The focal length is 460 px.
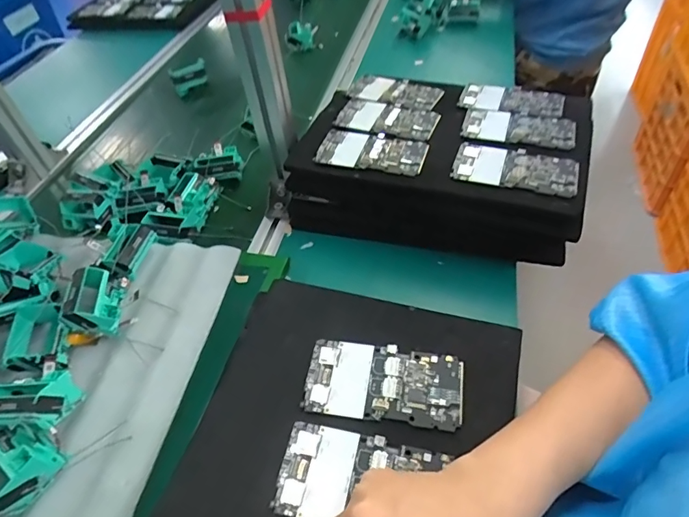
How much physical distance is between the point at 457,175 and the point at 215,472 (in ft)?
1.222

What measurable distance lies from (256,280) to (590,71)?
0.990 meters

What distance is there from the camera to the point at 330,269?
597 mm

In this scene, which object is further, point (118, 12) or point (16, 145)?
point (118, 12)

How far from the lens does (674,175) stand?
1.255 m

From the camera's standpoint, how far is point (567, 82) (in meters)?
1.090

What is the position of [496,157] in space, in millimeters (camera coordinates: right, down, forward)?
(173, -115, 525)

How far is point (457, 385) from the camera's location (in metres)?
0.381

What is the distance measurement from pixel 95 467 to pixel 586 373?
410 millimetres

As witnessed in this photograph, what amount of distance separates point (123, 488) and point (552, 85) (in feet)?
3.702

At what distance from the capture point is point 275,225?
0.625 metres

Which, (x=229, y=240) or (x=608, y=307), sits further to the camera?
(x=229, y=240)

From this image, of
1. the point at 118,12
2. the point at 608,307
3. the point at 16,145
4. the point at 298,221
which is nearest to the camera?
the point at 608,307

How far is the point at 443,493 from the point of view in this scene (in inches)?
10.69

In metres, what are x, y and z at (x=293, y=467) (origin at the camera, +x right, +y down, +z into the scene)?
(-0.038, 0.158, 0.347)

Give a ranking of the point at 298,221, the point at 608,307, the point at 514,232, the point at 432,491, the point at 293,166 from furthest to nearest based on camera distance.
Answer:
the point at 298,221 → the point at 293,166 → the point at 514,232 → the point at 608,307 → the point at 432,491

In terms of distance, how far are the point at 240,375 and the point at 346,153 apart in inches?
11.30

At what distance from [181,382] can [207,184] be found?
0.990ft

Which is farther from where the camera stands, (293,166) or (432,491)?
(293,166)

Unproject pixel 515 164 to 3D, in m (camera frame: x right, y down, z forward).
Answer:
(0.189, -0.104, 0.511)

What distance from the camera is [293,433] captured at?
1.191 feet

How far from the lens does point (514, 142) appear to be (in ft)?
1.797

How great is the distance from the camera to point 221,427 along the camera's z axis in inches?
14.84
